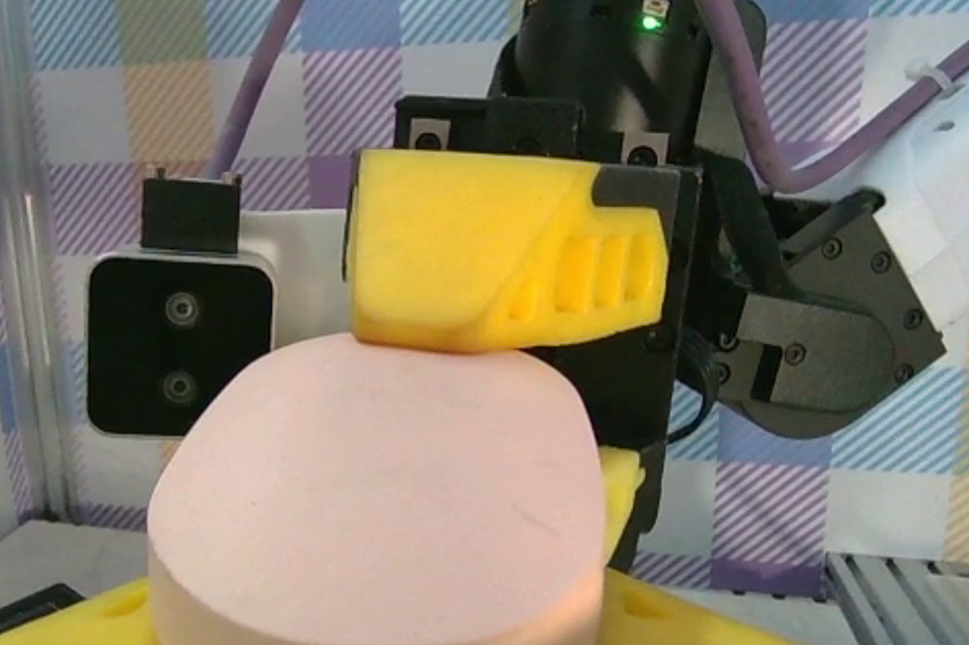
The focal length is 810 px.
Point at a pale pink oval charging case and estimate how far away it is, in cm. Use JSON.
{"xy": [380, 517], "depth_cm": 6.3}
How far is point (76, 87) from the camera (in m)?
0.76
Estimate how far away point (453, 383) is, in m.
0.09
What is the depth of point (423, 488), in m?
0.07
